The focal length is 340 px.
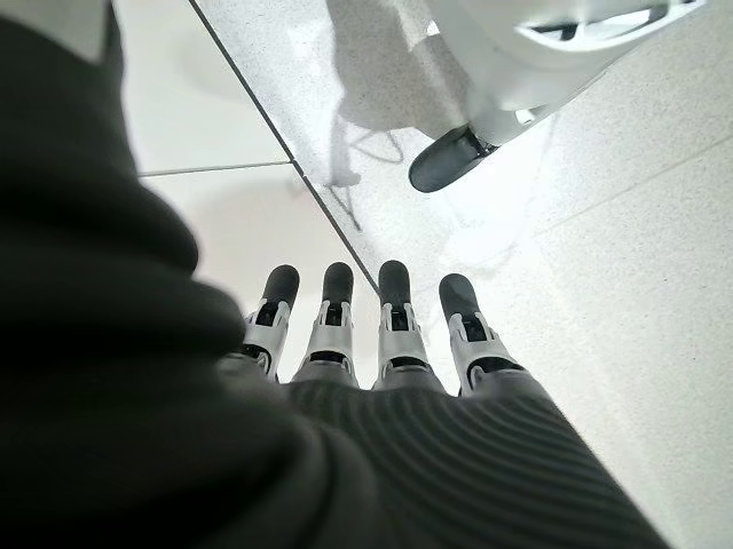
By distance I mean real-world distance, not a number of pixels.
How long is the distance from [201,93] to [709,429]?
89.5 centimetres

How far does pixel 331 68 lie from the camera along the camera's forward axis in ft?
1.672

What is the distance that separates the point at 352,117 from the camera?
523mm

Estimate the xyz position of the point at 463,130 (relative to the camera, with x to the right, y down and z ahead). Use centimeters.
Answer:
(17.4, -20.3, 47.2)

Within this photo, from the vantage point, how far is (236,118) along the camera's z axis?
0.398 metres

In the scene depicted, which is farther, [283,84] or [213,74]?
[283,84]

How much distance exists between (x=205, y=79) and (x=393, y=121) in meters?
0.268

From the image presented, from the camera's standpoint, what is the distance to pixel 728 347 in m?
0.500

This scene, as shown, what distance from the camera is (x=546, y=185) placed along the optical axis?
1.629ft

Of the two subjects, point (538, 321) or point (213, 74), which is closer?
point (213, 74)

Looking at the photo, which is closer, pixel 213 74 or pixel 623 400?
pixel 213 74

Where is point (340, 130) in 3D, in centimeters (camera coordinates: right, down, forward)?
(0.5, -22.9, 53.2)

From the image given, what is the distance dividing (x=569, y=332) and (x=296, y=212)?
0.476m

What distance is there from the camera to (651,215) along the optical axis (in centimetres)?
47.9

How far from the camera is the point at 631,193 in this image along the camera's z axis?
1.563 feet

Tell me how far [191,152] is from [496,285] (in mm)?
478

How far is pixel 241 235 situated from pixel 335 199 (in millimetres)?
285

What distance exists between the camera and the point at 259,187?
373 mm

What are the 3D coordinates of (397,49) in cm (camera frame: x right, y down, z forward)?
(8.6, -32.4, 48.5)

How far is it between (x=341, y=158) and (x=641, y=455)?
72.3 cm

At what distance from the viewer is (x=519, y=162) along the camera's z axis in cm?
49.6
